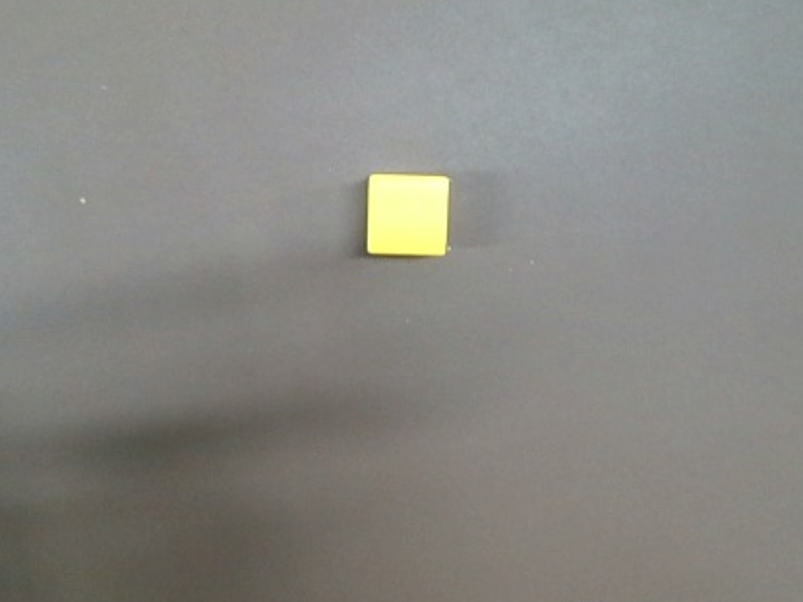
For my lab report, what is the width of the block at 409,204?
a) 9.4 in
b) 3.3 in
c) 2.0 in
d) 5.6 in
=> c)
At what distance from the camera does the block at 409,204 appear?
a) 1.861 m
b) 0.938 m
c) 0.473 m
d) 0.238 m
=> c)
